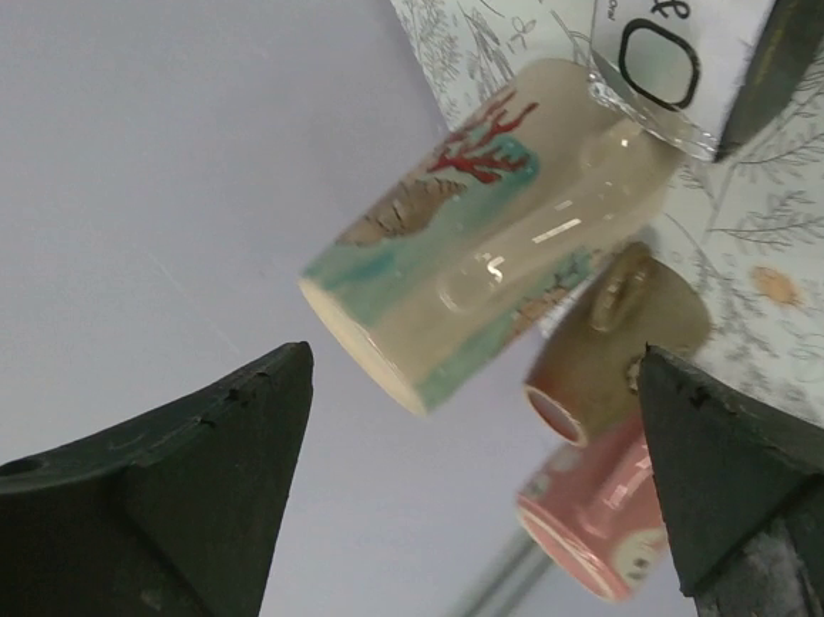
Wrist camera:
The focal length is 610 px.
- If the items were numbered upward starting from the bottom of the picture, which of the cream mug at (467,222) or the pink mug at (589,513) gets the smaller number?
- The pink mug
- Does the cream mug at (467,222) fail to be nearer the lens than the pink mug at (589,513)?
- No
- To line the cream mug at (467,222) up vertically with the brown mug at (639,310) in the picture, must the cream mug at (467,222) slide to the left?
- No
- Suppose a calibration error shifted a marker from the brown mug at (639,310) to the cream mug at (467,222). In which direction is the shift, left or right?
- Left
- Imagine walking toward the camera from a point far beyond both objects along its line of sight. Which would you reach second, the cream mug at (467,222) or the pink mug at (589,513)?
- The cream mug
